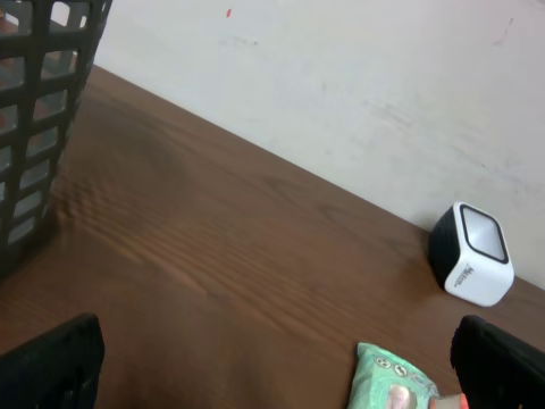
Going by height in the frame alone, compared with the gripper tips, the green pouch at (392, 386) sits lower.
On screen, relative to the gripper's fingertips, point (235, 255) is higher.
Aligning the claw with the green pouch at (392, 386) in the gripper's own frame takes 9.1 centimetres to the right and 17.9 centimetres down.
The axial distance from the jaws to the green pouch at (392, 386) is 12.2 centimetres.
